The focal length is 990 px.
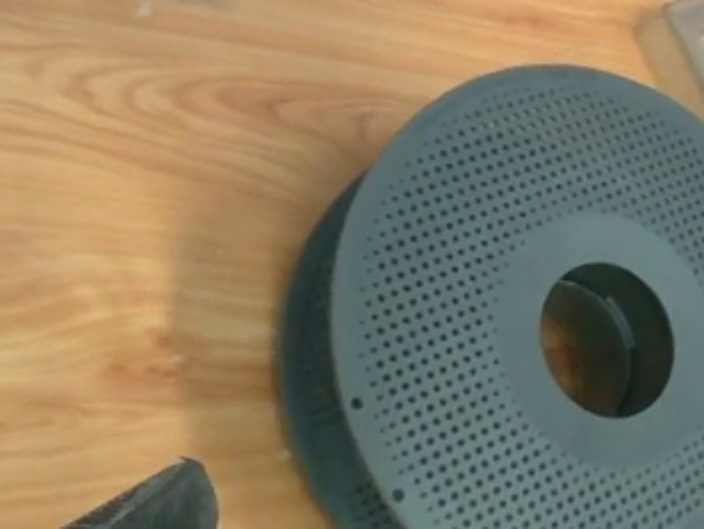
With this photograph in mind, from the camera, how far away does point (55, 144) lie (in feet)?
1.177

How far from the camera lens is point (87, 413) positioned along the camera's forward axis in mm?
329

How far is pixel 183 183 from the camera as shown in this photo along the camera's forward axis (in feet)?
1.234

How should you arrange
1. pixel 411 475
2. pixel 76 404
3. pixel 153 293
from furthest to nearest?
pixel 153 293 → pixel 76 404 → pixel 411 475

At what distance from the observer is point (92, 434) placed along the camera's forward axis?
327mm

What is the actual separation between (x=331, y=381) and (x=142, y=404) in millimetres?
70

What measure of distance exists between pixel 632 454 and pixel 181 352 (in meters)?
0.161

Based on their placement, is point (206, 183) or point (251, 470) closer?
point (251, 470)

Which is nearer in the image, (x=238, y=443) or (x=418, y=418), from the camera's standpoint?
(x=418, y=418)

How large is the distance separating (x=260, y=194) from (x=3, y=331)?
0.109 metres

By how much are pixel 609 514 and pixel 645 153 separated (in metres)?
0.136

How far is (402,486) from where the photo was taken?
0.297 meters

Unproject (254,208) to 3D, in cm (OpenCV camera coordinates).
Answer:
(-3.5, -2.0, 38.6)

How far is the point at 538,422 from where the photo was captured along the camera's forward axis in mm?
320

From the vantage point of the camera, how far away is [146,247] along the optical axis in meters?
0.360

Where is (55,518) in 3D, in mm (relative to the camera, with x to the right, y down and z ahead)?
(-91, 79, 313)

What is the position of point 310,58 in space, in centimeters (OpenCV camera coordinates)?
(-1.5, -8.4, 42.5)

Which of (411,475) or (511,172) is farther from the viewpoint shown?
(511,172)

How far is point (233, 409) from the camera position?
354 mm

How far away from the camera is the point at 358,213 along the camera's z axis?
32.4 cm

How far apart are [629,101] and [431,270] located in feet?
0.363

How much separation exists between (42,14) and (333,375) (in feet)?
0.561

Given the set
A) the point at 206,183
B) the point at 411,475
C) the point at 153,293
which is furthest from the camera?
the point at 206,183
